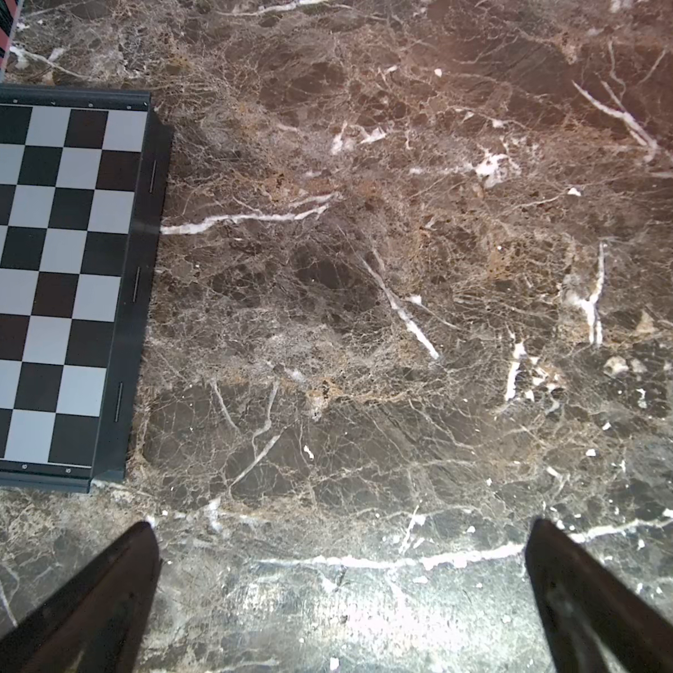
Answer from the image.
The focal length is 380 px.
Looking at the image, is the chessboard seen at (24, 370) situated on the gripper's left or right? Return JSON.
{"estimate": "left"}
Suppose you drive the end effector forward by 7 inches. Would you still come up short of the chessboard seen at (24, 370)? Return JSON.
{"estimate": false}
